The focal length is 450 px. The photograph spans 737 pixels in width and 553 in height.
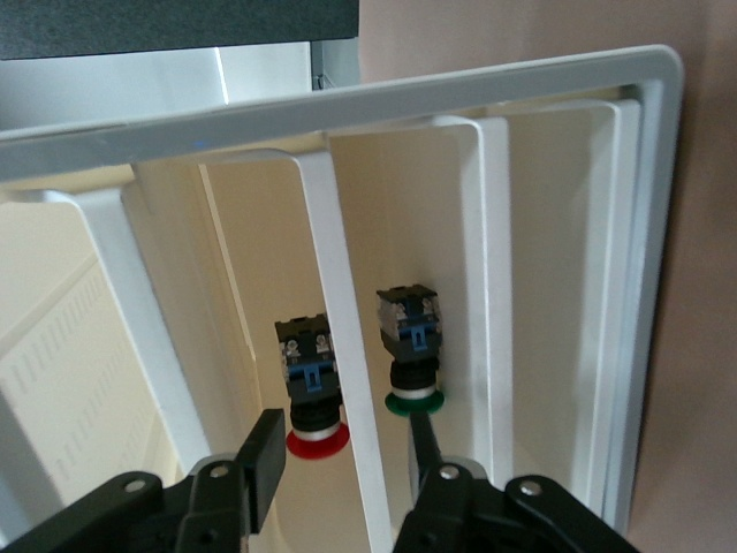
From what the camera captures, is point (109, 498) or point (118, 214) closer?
point (109, 498)

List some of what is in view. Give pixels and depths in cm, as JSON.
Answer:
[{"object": "green cap", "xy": [411, 351], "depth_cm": 26.7}, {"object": "button", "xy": [313, 386], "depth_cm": 23.5}]

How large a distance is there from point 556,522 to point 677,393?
166mm

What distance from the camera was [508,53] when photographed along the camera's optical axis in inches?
11.46

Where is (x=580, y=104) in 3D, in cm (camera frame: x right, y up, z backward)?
(8.7, 7.4, -18.5)

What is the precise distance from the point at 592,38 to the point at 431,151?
102mm

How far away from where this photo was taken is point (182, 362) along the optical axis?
161 millimetres

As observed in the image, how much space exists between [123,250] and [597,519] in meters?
0.15

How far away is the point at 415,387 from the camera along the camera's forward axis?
0.890 feet

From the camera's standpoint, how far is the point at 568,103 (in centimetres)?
18.2

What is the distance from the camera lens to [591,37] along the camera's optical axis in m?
0.23

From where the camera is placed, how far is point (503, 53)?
0.968 feet

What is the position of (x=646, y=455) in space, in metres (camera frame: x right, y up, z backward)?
(0.153, -0.097, -0.246)

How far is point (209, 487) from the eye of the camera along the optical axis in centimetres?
11.0

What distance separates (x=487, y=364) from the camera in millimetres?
203

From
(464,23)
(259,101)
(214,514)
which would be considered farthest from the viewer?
(464,23)

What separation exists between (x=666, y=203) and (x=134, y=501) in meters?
0.23

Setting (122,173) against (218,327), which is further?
(218,327)
